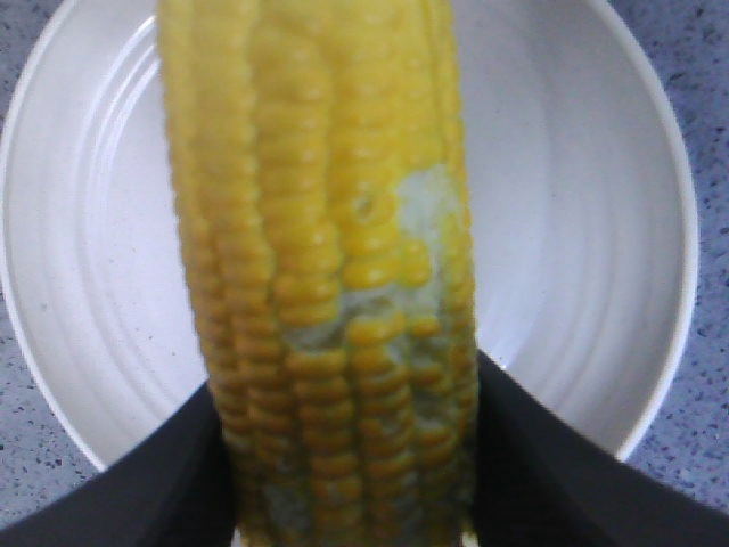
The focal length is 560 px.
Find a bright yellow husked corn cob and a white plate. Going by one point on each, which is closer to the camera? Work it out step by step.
Bright yellow husked corn cob: pixel (314, 130), depth ≈ 7.3 cm
White plate: pixel (586, 210), depth ≈ 15.2 cm
Depths: 7.3 < 15.2
Closer to the camera: bright yellow husked corn cob
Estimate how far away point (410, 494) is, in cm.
8.8
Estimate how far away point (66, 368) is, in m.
0.190
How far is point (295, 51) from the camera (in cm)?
7.2
